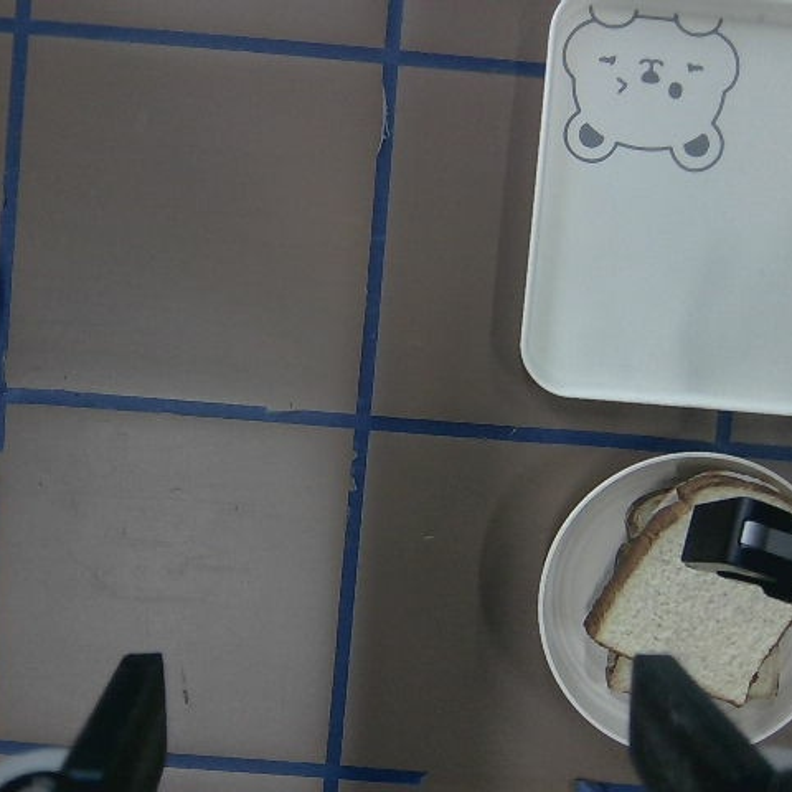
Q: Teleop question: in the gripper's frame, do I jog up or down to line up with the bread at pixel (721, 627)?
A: Down
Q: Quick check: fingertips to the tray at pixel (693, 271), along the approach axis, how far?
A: About 35 centimetres
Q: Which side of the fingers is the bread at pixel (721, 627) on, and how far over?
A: 23 centimetres to the right
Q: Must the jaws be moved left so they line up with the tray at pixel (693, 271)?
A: No
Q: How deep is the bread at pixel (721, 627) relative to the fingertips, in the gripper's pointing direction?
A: About 30 centimetres
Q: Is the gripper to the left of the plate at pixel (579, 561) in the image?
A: Yes
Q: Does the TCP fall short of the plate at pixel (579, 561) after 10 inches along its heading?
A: Yes
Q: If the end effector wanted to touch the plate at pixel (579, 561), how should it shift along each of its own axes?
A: 15 centimetres to the right; 9 centimetres down; 33 centimetres forward
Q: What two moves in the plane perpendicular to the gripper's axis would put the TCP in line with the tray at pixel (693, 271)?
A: 22 centimetres to the right; 10 centimetres up
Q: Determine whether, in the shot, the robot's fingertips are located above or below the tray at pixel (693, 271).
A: Below
